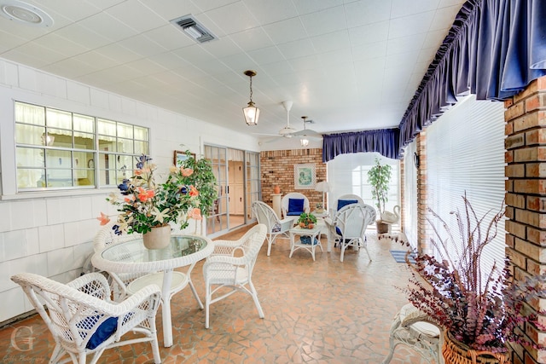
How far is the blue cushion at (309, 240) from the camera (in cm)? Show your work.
Edge pixels: (299, 239), (318, 240)
Actual size ≈ 32.5 cm
Apparent size = sqrt((318 - 299)^2 + (240 - 239)^2) = 19 px
Focal length ≈ 260 px
Depth = focal length * actual size / apparent size = 260 * 32.5 / 19 = 444.7 cm
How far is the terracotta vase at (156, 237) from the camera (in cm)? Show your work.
Edge pixels: (142, 237), (170, 237)
Actual size ≈ 23.4 cm
Apparent size = 170 - 142 = 28 px
Depth = focal length * actual size / apparent size = 260 * 23.4 / 28 = 217.3 cm
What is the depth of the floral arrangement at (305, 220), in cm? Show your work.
Edge pixels: (297, 220), (316, 220)
Actual size ≈ 32.7 cm
Apparent size = 316 - 297 = 19 px
Depth = focal length * actual size / apparent size = 260 * 32.7 / 19 = 447.5 cm
